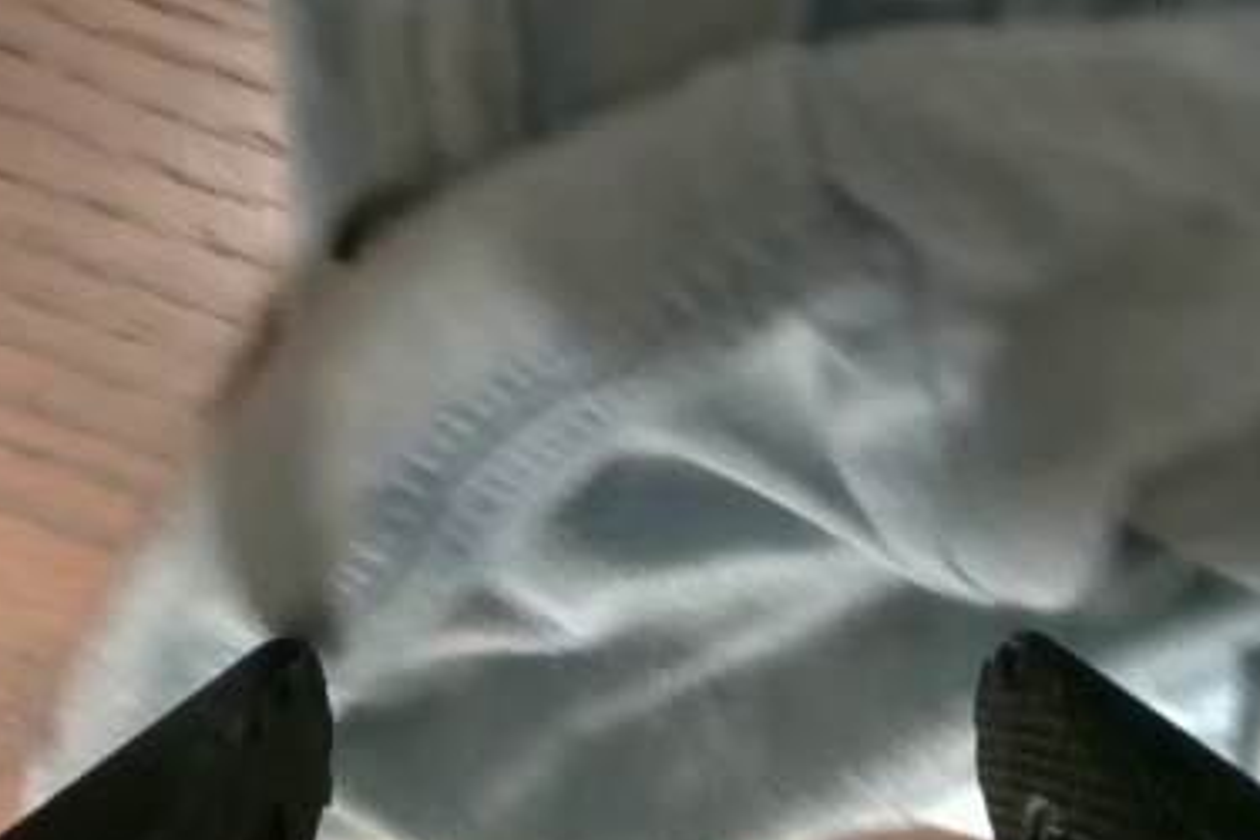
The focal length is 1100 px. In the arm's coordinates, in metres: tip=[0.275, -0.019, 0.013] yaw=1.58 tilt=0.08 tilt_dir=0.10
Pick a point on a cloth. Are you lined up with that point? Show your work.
Cloth: pixel (663, 462)
Where the gripper would land: (644, 602)
Gap right in the image ≈ 0.001 m
Gap up in the image ≈ 0.016 m
Image right, in the arm's axes = (cos(yaw), sin(yaw)) = (cos(1.58), sin(1.58)) = (-0.009, 1.000)
Image up, in the arm's axes = (-sin(yaw), cos(yaw)) = (-1.000, -0.009)
Move = gap right × image right + gap up × image up = 0.001 × (-0.009, 1.000) + 0.016 × (-1.000, -0.009) = (-0.016, 0.001) m
Target = tip + move = (0.275, -0.019) + (-0.016, 0.001) = (0.259, -0.018) m
Distance to move = √((-0.016)² + 0.001²) = 0.016 m
Lined up (within 0.02 m)? 0.016 < 0.02, so yes
